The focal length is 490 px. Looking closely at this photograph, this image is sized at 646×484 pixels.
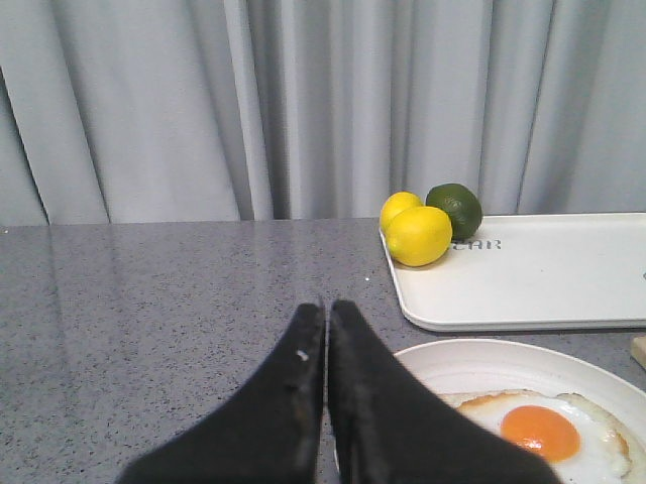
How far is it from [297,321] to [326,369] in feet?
0.058

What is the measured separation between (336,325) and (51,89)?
0.728m

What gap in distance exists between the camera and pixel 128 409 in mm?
357

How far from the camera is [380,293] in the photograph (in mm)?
503

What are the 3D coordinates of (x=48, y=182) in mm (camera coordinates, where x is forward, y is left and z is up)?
(743, 409, 56)

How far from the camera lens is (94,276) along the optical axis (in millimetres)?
581

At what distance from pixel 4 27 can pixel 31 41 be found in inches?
1.47

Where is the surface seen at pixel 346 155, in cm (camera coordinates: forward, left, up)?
(74.5, -3.5, 9.6)

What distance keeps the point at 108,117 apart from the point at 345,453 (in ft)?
2.453

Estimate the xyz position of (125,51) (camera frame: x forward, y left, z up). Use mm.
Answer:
(678, 269, 228)

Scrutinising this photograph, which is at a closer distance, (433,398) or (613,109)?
(433,398)

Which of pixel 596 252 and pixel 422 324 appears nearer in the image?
pixel 422 324

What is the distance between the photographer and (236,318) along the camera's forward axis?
473mm

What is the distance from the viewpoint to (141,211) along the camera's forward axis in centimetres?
76.9

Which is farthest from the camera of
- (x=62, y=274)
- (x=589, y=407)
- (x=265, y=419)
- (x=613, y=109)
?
(x=613, y=109)

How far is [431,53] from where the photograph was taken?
0.671 m

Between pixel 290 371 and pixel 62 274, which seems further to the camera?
pixel 62 274

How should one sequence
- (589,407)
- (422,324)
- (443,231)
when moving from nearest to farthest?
1. (589,407)
2. (422,324)
3. (443,231)

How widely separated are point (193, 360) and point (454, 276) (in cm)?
27.9

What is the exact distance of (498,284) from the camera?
508mm

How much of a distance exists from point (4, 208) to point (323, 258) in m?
0.518

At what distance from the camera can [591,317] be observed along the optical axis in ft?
1.384

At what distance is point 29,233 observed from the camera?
0.731 m
